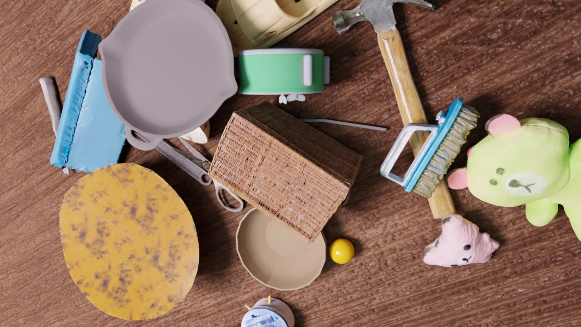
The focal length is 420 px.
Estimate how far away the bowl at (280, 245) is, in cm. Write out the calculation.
Opposite edges: (235, 237), (322, 269)
True size across the view ≈ 15.3 cm
Apparent size = √((322 − 235)² + (269 − 237)²) = 93 px
Depth = focal length × true size ÷ apparent size = 420 × 15.3 ÷ 93 = 69.1 cm
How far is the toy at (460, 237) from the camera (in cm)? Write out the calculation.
Opposite edges: (425, 247), (499, 247)
True size across the view ≈ 10.6 cm
Apparent size = 499 − 425 = 74 px
Depth = focal length × true size ÷ apparent size = 420 × 10.6 ÷ 74 = 60.2 cm
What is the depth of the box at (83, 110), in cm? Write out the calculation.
Opposite edges: (98, 35), (65, 172)
True size across the view ≈ 24.5 cm
Apparent size = √((98 − 65)² + (172 − 35)²) = 141 px
Depth = focal length × true size ÷ apparent size = 420 × 24.5 ÷ 141 = 73.0 cm
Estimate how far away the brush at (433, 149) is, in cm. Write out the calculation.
Opposite edges: (462, 99), (404, 190)
True size across the view ≈ 14.3 cm
Apparent size = √((462 − 404)² + (190 − 99)²) = 108 px
Depth = focal length × true size ÷ apparent size = 420 × 14.3 ÷ 108 = 55.6 cm
